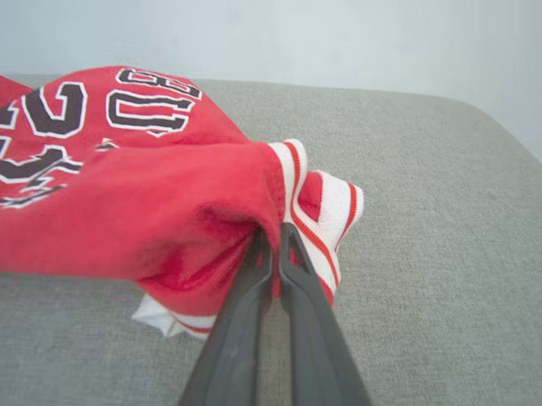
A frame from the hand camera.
Work out how far pixel column 353, row 196 is from pixel column 65, row 340.
1) 544 mm
2) 170 mm
3) 370 mm
4) 251 mm

2

camera to pixel column 20, row 143 distance pls
1) 129 mm
2) 198 mm
3) 55 mm
4) 84 mm

2

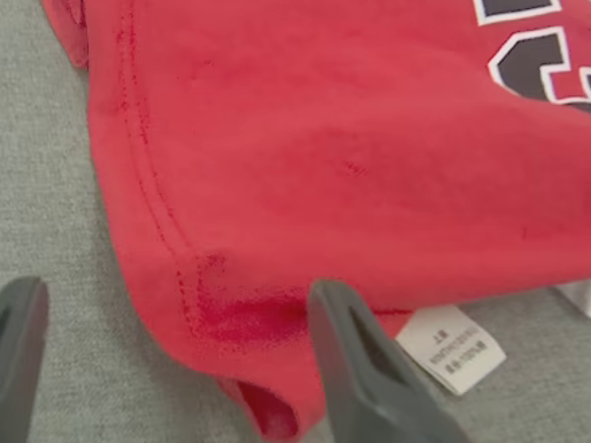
Work out how far pixel column 464, row 353 is from pixel column 20, row 157.
1) 238 mm
2) 138 mm
3) 46 mm
4) 80 mm

2

camera to pixel column 464, row 353 distance pls
1) 189 mm
2) 94 mm

1

